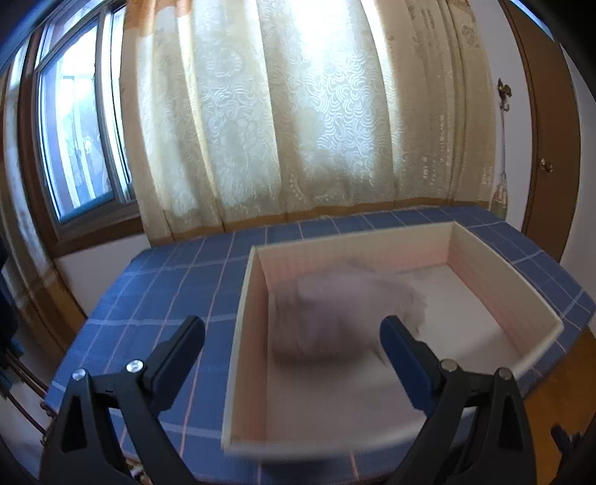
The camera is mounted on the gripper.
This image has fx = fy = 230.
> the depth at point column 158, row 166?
It's about 51.0 centimeters away.
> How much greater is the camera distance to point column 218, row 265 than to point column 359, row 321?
Close to 24.6 centimeters.
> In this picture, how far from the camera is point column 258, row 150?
The camera is 51.2 centimeters from point column 258, row 150.
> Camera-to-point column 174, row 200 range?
57.2 centimeters or so.
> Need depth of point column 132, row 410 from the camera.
The camera is 4.2 centimeters from point column 132, row 410.
